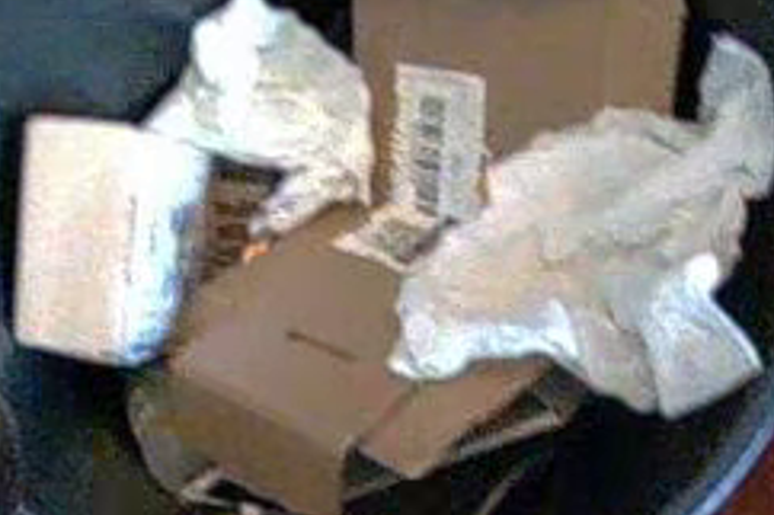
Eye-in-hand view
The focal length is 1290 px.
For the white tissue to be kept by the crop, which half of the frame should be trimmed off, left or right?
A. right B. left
A.
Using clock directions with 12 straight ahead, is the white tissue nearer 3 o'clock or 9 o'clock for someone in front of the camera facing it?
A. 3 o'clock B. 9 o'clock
A.
